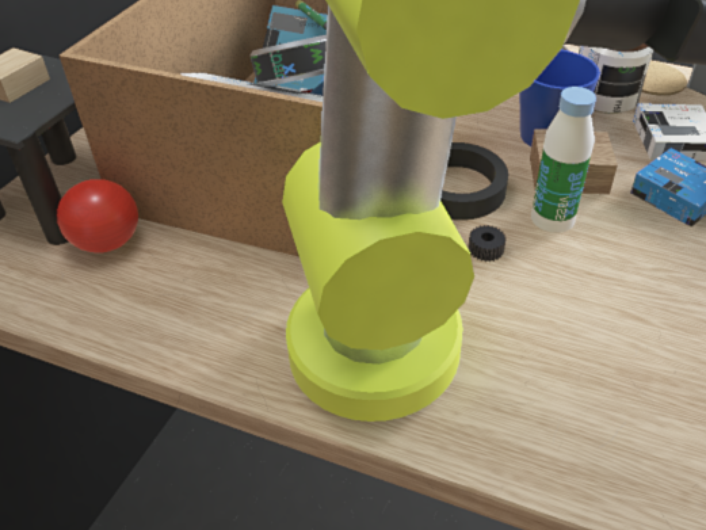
the can at 289,61 depth (from camera): 65.5 cm.
the spot at pixel 226,237 distance from lens: 68.1 cm.
the spot at pixel 535,256 camera distance: 65.2 cm.
spatial distance the spot at pixel 138,281 to the bottle at 564,161: 39.7 cm.
the gear at 487,243 z distance from camera: 64.4 cm.
the spot at pixel 466,122 compared to the spot at pixel 232,363, nearer: The spot at pixel 232,363.
camera depth of the bottle at 564,161: 61.6 cm.
lens-to-spot at pixel 3,129 distance: 61.4 cm.
